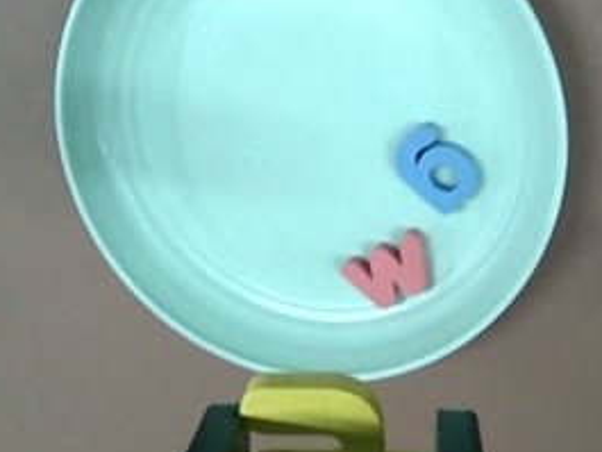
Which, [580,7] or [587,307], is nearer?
[580,7]

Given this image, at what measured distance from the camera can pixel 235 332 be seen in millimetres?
374

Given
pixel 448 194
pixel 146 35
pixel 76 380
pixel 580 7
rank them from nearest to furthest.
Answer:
pixel 580 7 → pixel 448 194 → pixel 146 35 → pixel 76 380

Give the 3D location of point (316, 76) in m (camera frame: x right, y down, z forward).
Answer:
(0.007, -0.058, 0.340)

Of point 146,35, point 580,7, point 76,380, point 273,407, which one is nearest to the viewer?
point 273,407

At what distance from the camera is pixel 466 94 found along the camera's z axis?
32.3cm

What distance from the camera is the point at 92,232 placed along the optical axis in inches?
14.48

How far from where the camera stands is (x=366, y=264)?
0.357m

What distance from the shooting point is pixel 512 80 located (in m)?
0.309

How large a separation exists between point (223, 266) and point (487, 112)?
0.429 feet

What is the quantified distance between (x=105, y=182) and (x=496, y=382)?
0.181m

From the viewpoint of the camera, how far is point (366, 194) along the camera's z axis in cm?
35.0

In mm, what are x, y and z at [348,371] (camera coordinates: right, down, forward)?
(20, 57, 354)

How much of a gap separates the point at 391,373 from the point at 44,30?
0.201 metres

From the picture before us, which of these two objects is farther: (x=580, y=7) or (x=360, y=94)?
(x=360, y=94)

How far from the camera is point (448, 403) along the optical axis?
14.80 inches

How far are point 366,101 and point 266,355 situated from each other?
112 mm

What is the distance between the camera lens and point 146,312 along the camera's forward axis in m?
0.409

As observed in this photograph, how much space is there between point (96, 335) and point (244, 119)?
13.3 centimetres

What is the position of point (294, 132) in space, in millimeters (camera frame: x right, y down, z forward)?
(-2, -37, 352)

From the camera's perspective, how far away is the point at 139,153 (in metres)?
0.372

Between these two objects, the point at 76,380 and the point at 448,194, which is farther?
the point at 76,380
